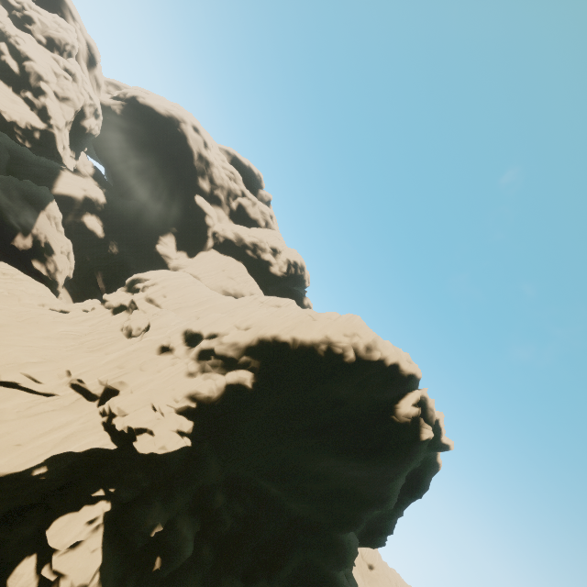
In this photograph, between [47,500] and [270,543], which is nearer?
[47,500]

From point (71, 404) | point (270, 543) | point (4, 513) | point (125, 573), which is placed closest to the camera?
point (4, 513)

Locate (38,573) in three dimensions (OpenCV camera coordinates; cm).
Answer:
(-1169, 1287, 1348)

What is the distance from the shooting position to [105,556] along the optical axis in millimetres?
15359

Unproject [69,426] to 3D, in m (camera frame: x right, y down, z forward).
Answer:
(-12.82, 7.63, 16.78)

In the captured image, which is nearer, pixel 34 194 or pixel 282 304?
pixel 282 304

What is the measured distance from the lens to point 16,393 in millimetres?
17109

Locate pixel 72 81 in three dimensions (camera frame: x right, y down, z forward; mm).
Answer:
(-42581, -40987, 56656)

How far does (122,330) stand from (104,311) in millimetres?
9187

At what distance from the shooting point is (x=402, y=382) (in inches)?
985

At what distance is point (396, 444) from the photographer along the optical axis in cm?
2184

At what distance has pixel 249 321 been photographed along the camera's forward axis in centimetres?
2481

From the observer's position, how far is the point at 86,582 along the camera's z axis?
46.1 ft

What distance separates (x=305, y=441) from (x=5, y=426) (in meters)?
18.0

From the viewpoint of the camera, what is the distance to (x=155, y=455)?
17.7m

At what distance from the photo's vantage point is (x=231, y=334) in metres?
24.3

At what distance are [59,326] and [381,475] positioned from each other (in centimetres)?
3250

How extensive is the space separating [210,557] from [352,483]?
11842 mm

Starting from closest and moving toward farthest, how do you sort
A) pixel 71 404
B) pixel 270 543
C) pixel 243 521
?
pixel 71 404 → pixel 243 521 → pixel 270 543

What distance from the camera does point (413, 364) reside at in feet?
86.0

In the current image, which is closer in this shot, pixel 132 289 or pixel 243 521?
pixel 243 521

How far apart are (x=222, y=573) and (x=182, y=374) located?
14.5 metres

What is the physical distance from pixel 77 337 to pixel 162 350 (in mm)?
9920
